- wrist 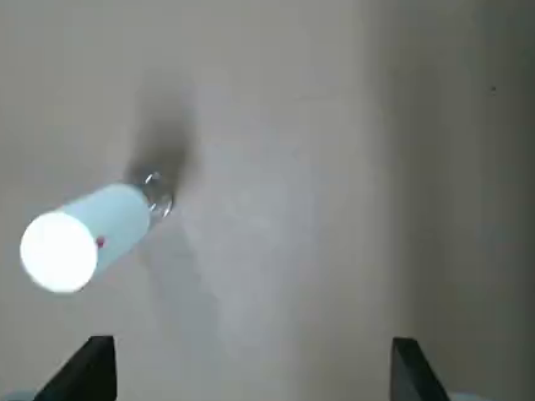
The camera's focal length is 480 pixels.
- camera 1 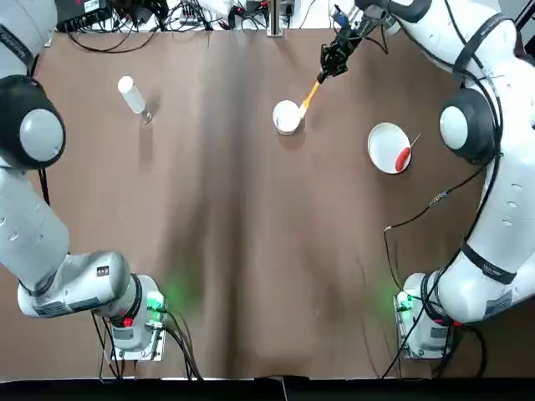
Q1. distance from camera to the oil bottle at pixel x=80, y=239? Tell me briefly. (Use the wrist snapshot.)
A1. Roughly 35.3 centimeters from the viewpoint.

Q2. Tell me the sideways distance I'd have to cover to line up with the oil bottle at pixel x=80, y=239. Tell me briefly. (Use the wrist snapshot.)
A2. 14.5 centimeters left, roughly.

